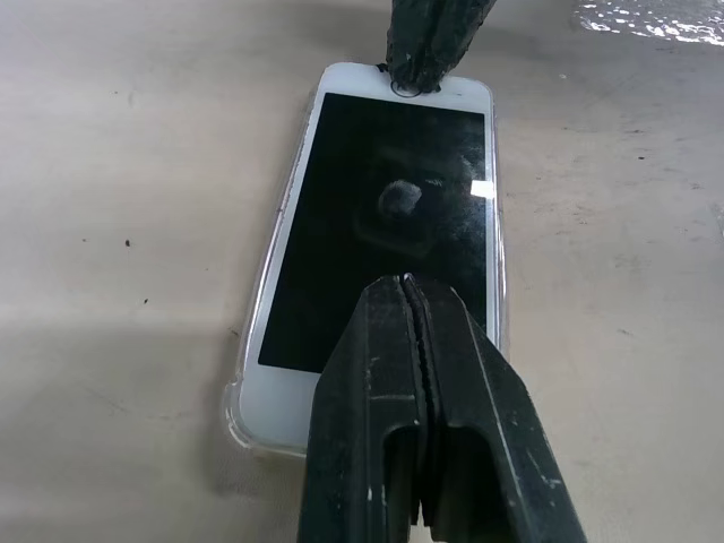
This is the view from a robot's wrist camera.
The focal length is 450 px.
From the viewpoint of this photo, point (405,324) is 75mm away.
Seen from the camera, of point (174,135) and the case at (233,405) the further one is point (174,135).
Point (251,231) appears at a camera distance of 120mm.
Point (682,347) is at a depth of 110mm.
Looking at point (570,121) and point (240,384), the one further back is point (570,121).
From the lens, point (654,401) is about 102mm away.
